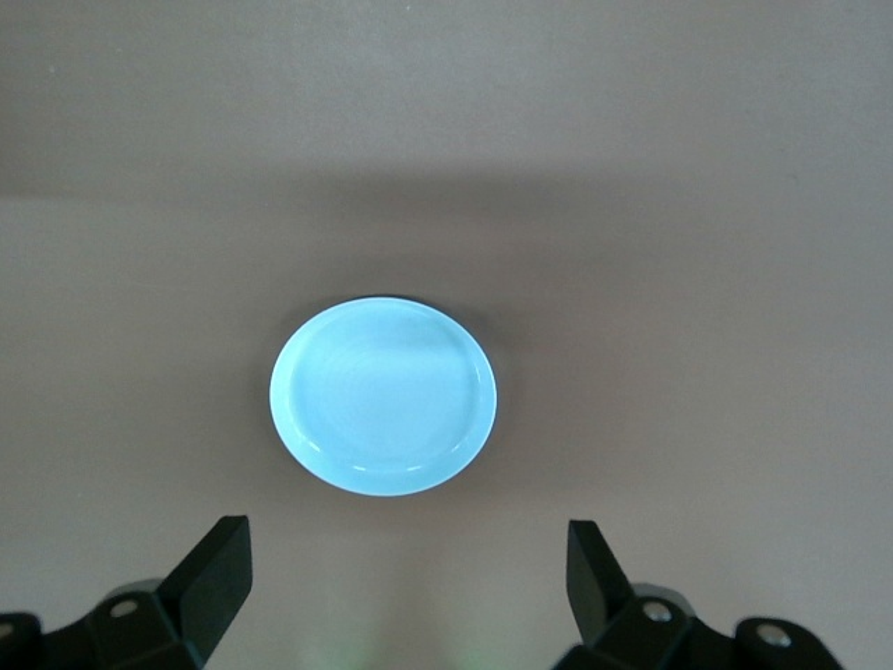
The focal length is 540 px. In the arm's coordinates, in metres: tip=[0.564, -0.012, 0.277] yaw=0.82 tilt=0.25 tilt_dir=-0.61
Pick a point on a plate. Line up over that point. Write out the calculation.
Plate: at (383, 387)
Spot straight below the gripper: (419, 284)
Offset right in the picture ≈ -0.034 m
Offset up in the picture ≈ -0.090 m
Picture right, in the arm's axes = (cos(yaw), sin(yaw)) = (cos(0.82), sin(0.82)) = (0.682, 0.731)
Picture up, in the arm's axes = (-sin(yaw), cos(yaw)) = (-0.731, 0.682)
Move = offset right × picture right + offset up × picture up = -0.034 × (0.682, 0.731) + (-0.090) × (-0.731, 0.682) = (0.043, -0.086) m
Target = tip + move = (0.564, -0.012) + (0.043, -0.086) = (0.607, -0.098) m
Length of the move = √(0.043² + (-0.086)²) = 0.096 m
Already lined up (within 0.02 m)? 0.096 ≥ 0.02, so no
